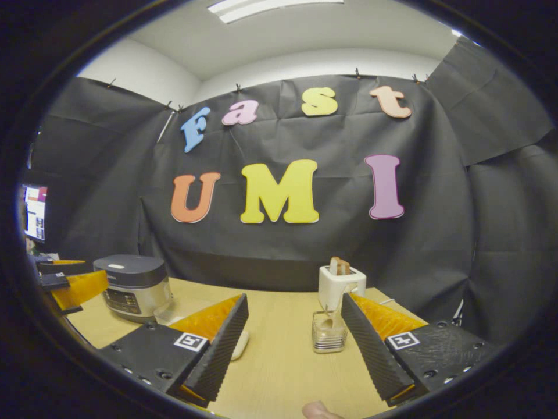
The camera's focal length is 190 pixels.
Compare the depth of the surface at (151, 114) and the surface at (193, 263). Which is farther?
Answer: Of the surface at (151, 114) and the surface at (193, 263), the one sitting further away is the surface at (151, 114).
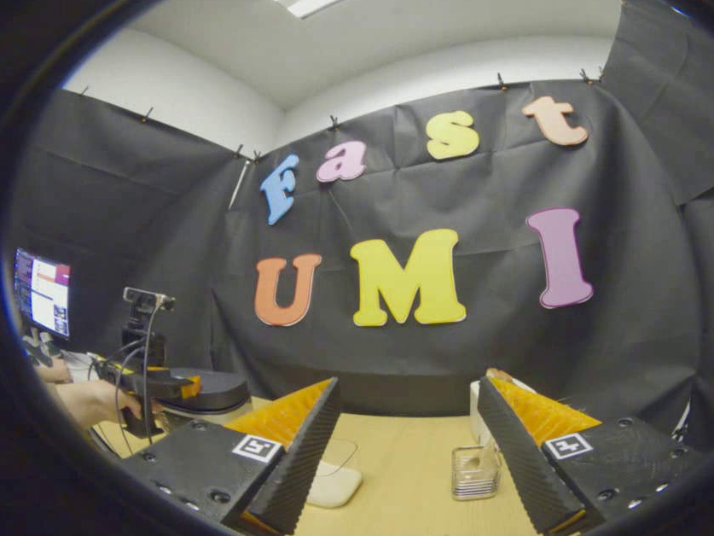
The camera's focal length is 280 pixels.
Compare the depth of the surface at (356, 259) and the surface at (420, 273). Which is farther?
Answer: Of the surface at (356, 259) and the surface at (420, 273), the one sitting further away is the surface at (356, 259).
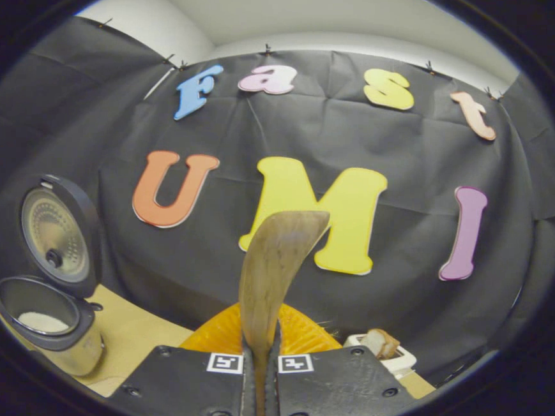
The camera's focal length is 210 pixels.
Compare the depth of the surface at (260, 105) and the surface at (246, 341). Which is farther?
Answer: Of the surface at (260, 105) and the surface at (246, 341), the one sitting further away is the surface at (260, 105).
